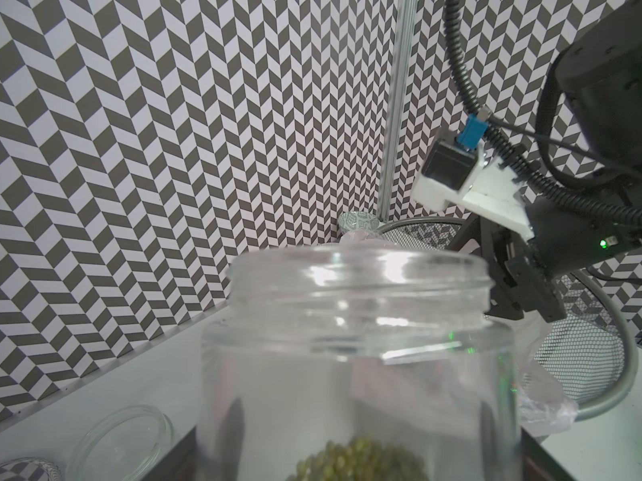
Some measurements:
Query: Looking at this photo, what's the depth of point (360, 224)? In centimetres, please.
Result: 70.3 centimetres
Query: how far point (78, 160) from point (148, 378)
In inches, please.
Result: 11.9 inches
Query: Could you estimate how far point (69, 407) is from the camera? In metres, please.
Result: 0.405 metres
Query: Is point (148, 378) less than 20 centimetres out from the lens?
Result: no
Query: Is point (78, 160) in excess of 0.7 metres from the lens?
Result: no
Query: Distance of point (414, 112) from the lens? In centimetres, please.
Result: 70.0 centimetres
